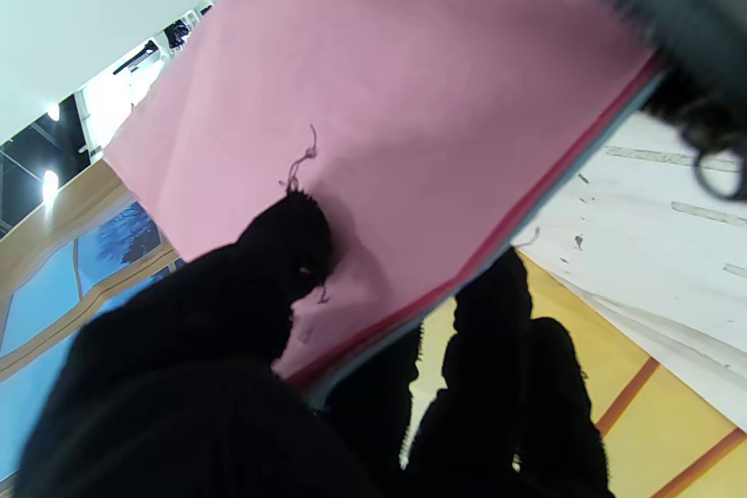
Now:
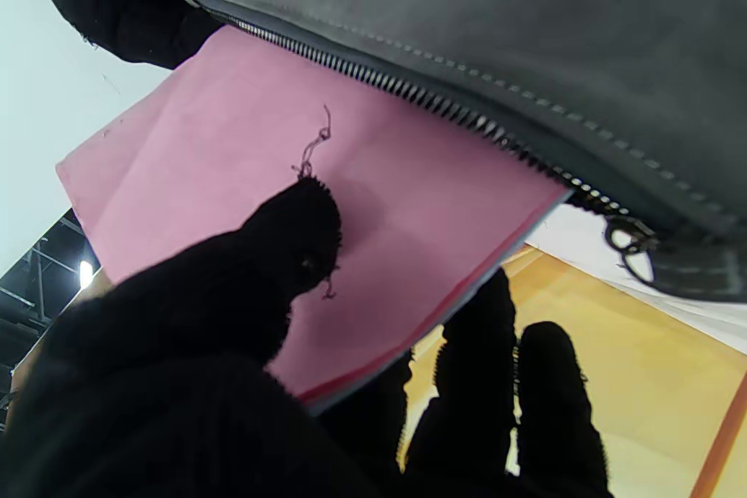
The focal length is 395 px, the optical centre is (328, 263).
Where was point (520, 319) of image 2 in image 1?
hidden
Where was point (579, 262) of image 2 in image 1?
[531, 251]
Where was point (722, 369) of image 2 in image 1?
[623, 360]
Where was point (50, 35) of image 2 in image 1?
out of view
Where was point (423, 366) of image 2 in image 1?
hidden
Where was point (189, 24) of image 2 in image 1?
out of view
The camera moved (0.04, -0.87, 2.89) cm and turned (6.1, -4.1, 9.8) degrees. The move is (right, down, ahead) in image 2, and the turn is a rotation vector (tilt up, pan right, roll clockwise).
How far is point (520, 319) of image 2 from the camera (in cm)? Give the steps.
In image 1: hidden, so can't triangulate
Depth by eye ≈ 48.7 cm
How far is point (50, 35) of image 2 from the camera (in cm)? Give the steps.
In image 1: out of view, so can't triangulate
Depth by eye ≈ 86.5 cm
